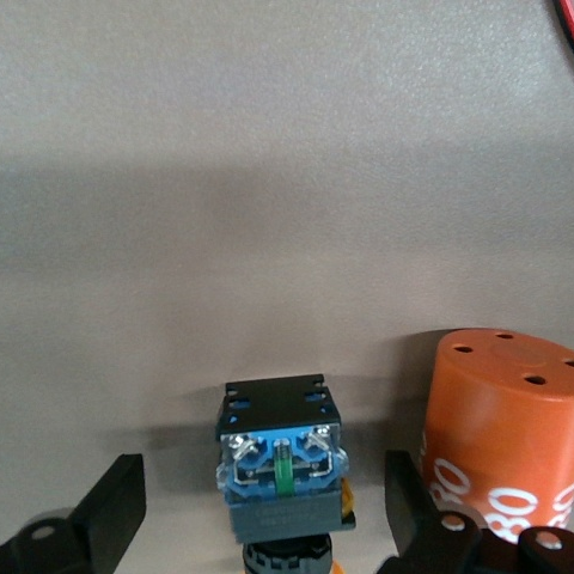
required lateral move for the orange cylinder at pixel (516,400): right
